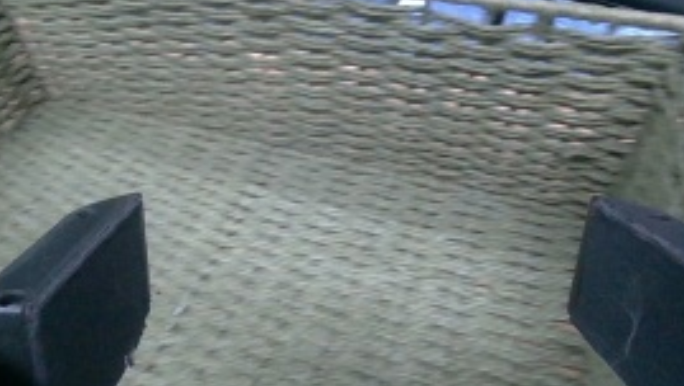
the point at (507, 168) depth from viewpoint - 29.3 cm
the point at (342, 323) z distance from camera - 26.4 cm
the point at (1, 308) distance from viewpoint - 6.0 cm
